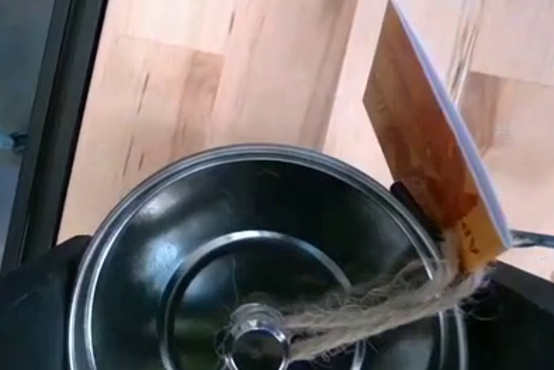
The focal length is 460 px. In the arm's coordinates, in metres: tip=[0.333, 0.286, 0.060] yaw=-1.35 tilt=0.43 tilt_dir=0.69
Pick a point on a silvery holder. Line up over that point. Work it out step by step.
Silvery holder: at (269, 311)
Going straight down, the gripper lands at: (262, 251)
Offset right in the image ~ 0.004 m
Offset up in the image ~ -0.008 m
Image right, in the arm's axes = (cos(yaw), sin(yaw)) = (cos(-1.35), sin(-1.35)) = (0.219, -0.976)
Image up, in the arm's axes = (-sin(yaw), cos(yaw)) = (0.976, 0.219)
Move = offset right * image right + offset up * image up = 0.004 * (0.219, -0.976) + (-0.008) * (0.976, 0.219) = (-0.007, -0.006) m
New position = tip + move = (0.333, 0.286) + (-0.007, -0.006) = (0.326, 0.280) m
Distance to move = sqrt((-0.007)**2 + (-0.006)**2) = 0.009 m
Lined up to begin with (within 0.02 m)? 0.009 < 0.02, so yes
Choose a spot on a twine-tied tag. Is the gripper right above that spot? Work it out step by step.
Twine-tied tag: at (432, 156)
Going straight down, the gripper lands at: (262, 251)
Offset right in the image ~ 0.032 m
Offset up in the image ~ 0.021 m
Image right, in the arm's axes = (cos(yaw), sin(yaw)) = (cos(-1.35), sin(-1.35)) = (0.219, -0.976)
Image up, in the arm's axes = (-sin(yaw), cos(yaw)) = (0.976, 0.219)
Move = offset right * image right + offset up * image up = 0.032 * (0.219, -0.976) + 0.021 * (0.976, 0.219) = (0.028, -0.027) m
New position = tip + move = (0.333, 0.286) + (0.028, -0.027) = (0.361, 0.259) m
Distance to move = sqrt(0.028**2 + (-0.027)**2) = 0.039 m
Lined up (within 0.02 m)? 0.039 >= 0.02, so no
